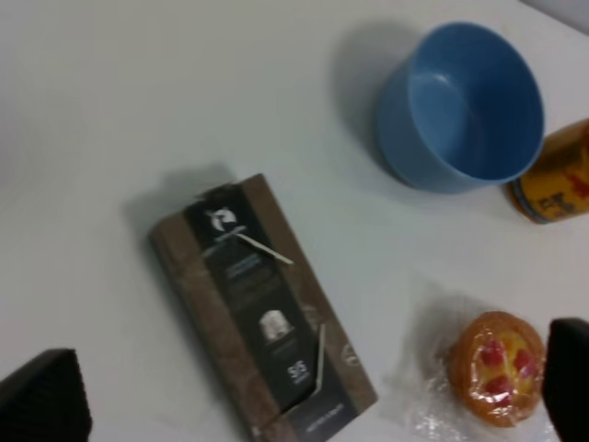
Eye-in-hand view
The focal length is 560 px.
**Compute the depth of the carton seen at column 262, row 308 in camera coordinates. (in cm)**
about 28.8 centimeters

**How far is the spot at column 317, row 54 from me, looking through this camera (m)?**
about 0.378 meters

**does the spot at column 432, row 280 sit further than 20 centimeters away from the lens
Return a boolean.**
true

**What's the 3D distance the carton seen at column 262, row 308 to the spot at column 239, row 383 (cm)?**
about 3.8 centimeters

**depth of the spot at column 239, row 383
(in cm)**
about 27.5 centimeters

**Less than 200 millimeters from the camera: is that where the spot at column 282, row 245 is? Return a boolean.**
false

